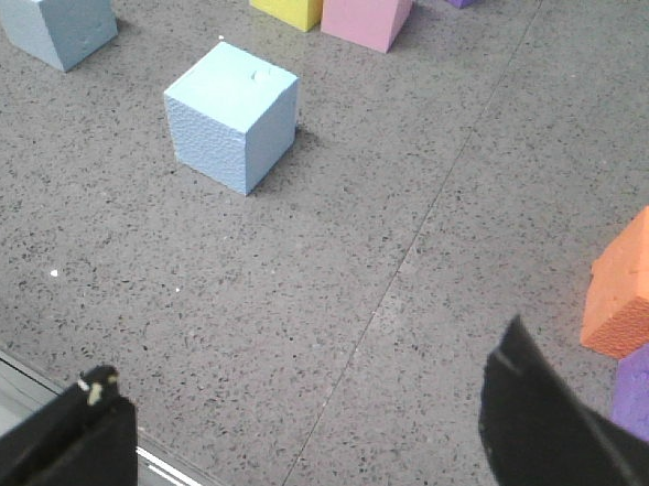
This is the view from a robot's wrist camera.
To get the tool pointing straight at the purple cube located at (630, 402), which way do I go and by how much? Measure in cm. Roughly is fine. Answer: 17 cm right and 10 cm down
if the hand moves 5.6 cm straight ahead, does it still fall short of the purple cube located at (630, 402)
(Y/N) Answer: Y
